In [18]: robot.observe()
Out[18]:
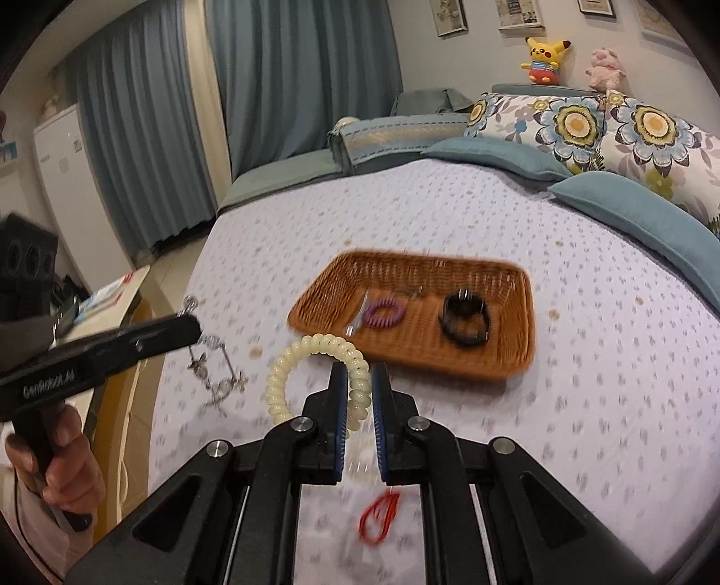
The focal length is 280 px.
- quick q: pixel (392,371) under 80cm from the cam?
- yes
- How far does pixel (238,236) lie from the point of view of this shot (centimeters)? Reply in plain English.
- The depth is 74.6cm.
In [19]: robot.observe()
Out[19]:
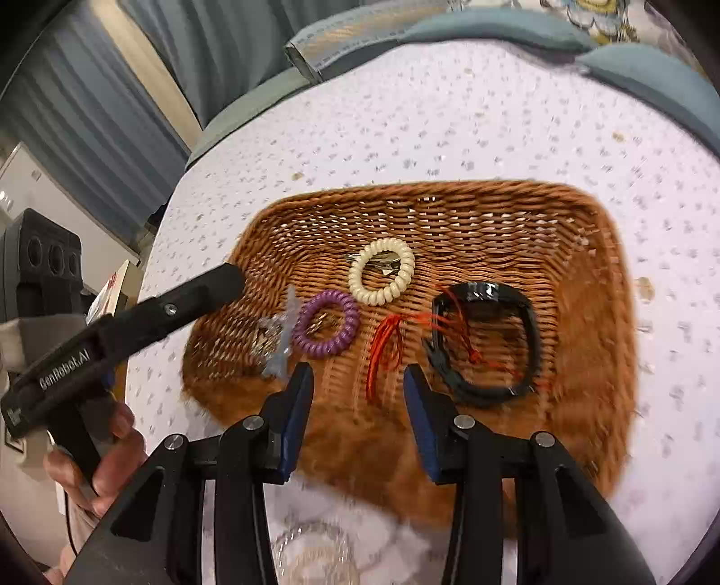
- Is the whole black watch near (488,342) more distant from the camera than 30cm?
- no
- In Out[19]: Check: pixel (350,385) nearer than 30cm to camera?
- yes
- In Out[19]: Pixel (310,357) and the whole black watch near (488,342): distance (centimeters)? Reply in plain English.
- approx 12.1cm
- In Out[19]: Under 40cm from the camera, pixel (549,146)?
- yes
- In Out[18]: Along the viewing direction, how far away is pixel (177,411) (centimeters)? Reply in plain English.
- Pixel (177,411) sits about 29.5cm away.
